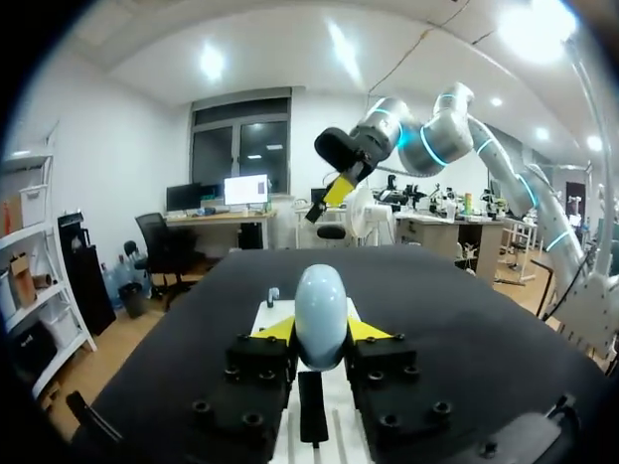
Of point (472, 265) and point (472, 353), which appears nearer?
point (472, 353)

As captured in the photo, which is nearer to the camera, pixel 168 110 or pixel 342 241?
pixel 342 241

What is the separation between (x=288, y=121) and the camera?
2581mm

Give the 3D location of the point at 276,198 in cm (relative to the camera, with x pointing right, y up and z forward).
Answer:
(-41.3, 42.5, 258.9)

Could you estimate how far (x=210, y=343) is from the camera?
9.23 inches

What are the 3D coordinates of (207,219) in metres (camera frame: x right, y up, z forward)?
(-0.972, 0.128, 1.817)

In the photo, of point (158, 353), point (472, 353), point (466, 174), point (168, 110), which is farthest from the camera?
point (466, 174)

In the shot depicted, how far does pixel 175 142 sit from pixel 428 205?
3540mm

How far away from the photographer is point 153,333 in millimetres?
231

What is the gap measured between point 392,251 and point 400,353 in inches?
24.16

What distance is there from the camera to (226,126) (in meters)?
2.619

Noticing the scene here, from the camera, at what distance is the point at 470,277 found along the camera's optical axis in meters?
0.386

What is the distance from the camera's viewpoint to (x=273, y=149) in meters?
2.660

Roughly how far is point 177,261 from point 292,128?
2124 millimetres

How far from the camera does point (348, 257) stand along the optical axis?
1.967 ft

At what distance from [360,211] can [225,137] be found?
2434 mm

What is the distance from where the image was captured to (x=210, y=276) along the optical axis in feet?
1.549

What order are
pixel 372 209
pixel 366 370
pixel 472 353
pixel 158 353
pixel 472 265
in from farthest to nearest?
pixel 472 265 > pixel 372 209 > pixel 158 353 > pixel 472 353 > pixel 366 370

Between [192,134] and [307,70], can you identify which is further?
[192,134]

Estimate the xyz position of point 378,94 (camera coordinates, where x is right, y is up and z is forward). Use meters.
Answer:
(0.972, 2.029, 2.472)

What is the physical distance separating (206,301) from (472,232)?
84.93 inches

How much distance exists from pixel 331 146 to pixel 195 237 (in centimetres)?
241.7

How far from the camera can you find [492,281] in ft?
4.906
